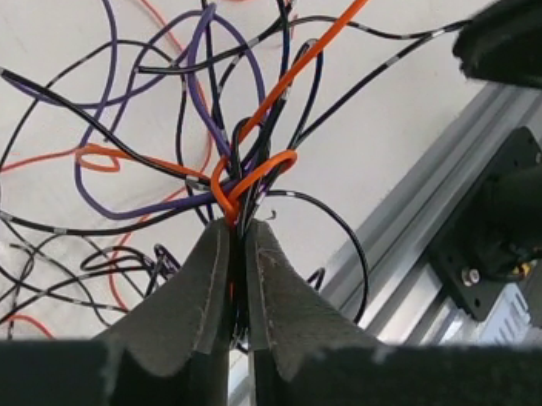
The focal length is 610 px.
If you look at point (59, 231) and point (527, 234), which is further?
point (527, 234)

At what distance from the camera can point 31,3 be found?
29.5 cm

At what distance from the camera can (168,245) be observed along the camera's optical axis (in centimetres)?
31.8

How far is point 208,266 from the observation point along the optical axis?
0.111 metres

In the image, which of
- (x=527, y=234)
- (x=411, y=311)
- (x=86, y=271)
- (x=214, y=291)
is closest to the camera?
(x=214, y=291)

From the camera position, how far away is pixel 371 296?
40.6 cm

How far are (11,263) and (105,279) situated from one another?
4.5cm

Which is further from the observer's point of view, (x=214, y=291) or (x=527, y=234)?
(x=527, y=234)

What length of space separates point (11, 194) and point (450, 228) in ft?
1.023

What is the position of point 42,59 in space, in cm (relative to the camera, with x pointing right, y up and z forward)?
(-11.4, 7.2, 29.3)

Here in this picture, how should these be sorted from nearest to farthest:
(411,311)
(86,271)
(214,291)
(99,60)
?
(214,291), (86,271), (99,60), (411,311)

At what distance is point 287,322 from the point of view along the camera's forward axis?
0.284ft

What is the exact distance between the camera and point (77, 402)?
0.033m

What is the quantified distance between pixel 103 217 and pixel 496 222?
31.2 centimetres

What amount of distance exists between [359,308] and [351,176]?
8.9cm

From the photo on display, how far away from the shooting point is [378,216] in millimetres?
428

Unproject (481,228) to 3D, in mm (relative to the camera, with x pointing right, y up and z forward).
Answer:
(161, -19, 473)

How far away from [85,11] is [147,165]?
0.090 metres

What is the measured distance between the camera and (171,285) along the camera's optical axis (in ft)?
0.332

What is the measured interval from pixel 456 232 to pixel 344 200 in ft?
0.341

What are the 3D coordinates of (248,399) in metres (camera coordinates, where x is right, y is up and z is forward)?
(-0.012, -0.105, 0.332)

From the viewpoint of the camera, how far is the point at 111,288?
29.4cm

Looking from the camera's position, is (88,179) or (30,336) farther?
(88,179)
